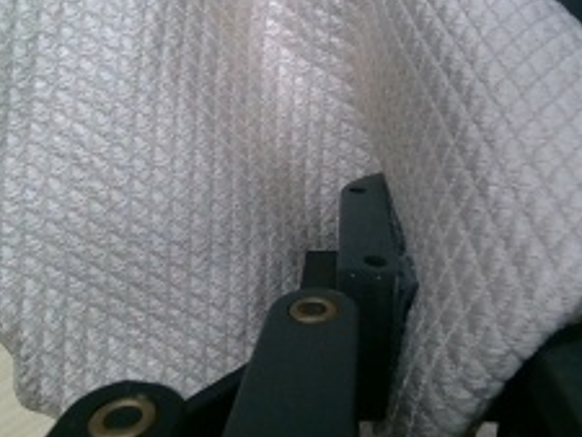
Q: Say the depth of the white waffle-weave cloth @ [236, 133]. Measure in cm. Format: JSON
A: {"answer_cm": 13.0}
Q: From the camera, how far is the point at [91, 94]? Measure in cm. Format: JSON
A: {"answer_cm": 12.1}
Q: The point at [65, 47] is how far from the camera? Measure in cm. Format: JSON
A: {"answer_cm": 12.1}
Q: What's the distance to the point at [422, 290] from the camera position? Measure in cm. Format: JSON
A: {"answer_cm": 8.3}
Q: Calculate the distance from the point at [117, 265] to the point at [422, 290]. Measure in cm. Format: JSON
A: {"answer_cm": 6.8}
Q: If I'm looking through this camera, how far away is the point at [254, 47]? Measure in cm. Format: JSON
A: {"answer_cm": 13.1}
Q: 5.6 cm — is the point at [342, 112] closer than that to the camera? Format: JSON
A: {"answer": false}
